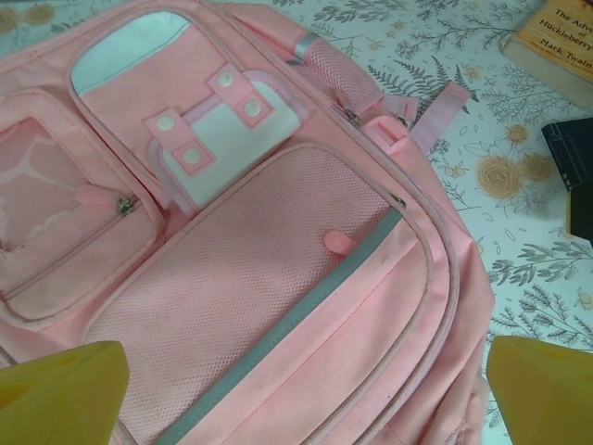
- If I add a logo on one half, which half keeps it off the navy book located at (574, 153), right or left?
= left
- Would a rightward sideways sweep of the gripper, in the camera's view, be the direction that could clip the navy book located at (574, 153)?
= yes
